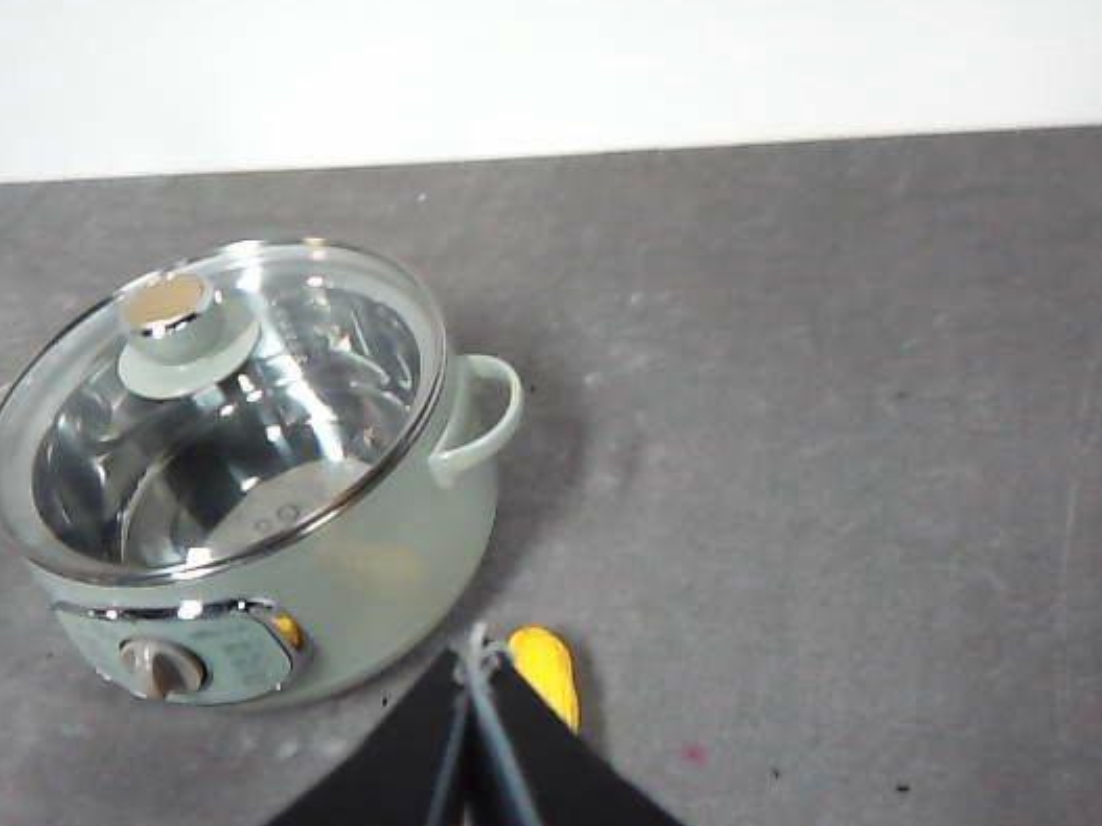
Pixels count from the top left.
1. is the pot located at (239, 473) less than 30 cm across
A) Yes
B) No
A
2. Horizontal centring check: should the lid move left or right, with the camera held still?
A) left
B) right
B
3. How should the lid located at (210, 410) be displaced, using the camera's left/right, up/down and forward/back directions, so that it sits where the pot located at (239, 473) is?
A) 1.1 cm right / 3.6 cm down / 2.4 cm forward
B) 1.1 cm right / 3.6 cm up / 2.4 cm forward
A
